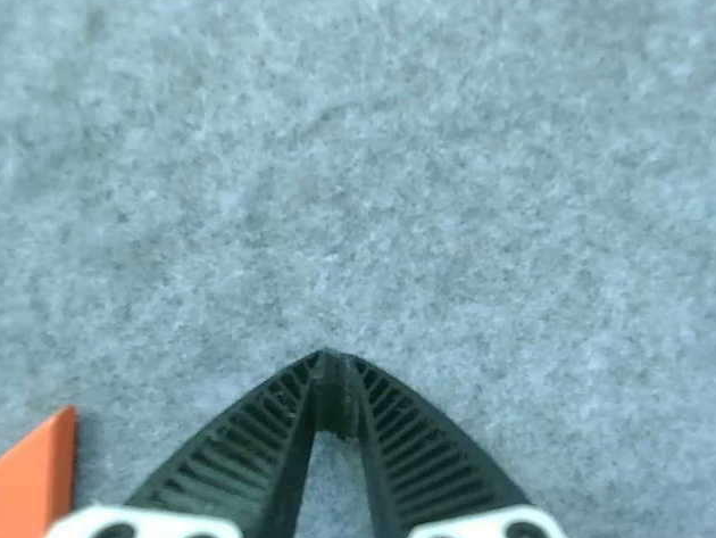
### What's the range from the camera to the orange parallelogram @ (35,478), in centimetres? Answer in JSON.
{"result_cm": 11.5}

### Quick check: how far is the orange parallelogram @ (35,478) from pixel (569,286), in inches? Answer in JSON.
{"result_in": 5.0}

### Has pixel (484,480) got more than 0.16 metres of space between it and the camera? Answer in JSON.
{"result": false}

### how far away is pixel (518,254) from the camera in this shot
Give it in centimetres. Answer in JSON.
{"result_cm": 11.8}

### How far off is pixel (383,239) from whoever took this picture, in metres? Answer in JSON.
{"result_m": 0.119}

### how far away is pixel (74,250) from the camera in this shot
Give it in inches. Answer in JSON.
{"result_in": 4.8}

